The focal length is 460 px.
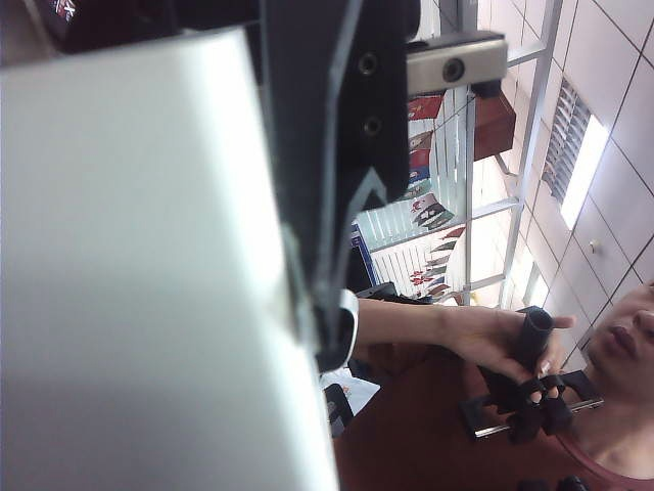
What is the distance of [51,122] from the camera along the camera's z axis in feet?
0.21

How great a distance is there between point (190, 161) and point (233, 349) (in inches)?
1.22

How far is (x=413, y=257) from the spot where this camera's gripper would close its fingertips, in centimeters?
308.1

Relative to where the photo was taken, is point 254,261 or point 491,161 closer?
point 254,261

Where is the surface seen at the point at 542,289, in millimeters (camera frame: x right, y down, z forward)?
(1588, 336, 3592)

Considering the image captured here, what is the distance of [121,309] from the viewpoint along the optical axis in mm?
72

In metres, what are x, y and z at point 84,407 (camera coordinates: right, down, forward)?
(-0.040, 0.026, 0.075)

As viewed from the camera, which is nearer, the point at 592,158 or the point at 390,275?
the point at 592,158

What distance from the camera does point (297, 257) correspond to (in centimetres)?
8.2

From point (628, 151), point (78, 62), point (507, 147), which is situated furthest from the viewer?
point (507, 147)

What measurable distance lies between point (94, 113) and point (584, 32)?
258.7 cm

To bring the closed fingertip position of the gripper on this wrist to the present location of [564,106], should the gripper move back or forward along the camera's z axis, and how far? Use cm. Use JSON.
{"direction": "forward", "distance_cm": 240.5}

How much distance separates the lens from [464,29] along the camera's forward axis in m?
1.89

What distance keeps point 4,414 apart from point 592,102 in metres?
2.64

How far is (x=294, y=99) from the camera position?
0.249 ft

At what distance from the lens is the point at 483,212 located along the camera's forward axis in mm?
3004

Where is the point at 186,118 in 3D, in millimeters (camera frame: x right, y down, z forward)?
(-22, -18, 67)

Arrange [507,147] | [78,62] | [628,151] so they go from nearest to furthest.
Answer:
1. [78,62]
2. [628,151]
3. [507,147]

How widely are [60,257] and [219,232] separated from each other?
0.076 ft

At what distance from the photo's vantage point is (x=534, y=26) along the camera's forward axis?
2444 millimetres

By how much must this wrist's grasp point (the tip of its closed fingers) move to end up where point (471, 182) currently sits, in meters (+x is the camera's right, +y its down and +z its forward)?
(0.782, -0.401, 2.554)

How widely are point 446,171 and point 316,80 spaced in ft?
8.38

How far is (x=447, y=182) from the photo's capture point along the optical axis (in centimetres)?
260.1

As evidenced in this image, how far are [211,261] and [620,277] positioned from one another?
113.19 inches

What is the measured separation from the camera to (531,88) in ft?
7.65

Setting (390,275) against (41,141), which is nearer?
(41,141)

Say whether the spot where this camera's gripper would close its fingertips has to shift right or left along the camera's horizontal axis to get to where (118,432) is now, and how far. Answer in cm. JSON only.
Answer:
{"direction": "left", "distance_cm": 2.6}
